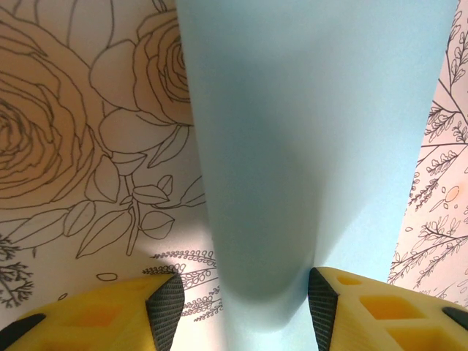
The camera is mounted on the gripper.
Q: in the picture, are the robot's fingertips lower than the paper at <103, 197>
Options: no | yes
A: yes
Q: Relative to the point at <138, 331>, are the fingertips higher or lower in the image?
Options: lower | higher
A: higher
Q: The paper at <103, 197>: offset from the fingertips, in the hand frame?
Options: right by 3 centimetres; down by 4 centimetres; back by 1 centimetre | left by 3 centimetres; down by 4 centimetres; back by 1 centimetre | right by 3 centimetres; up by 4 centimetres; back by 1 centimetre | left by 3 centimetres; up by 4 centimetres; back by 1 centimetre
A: left by 3 centimetres; up by 4 centimetres; back by 1 centimetre
